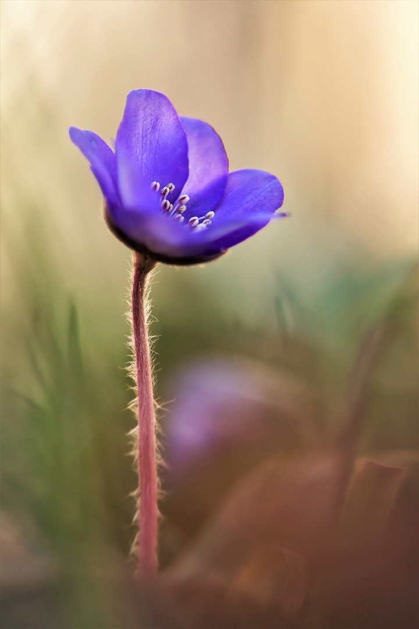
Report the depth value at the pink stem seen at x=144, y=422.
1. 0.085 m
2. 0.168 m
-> 1
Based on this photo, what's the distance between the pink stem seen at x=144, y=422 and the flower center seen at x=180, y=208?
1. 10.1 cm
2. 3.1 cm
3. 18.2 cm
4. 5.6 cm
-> 2
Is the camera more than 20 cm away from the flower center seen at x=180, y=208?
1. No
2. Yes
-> 1
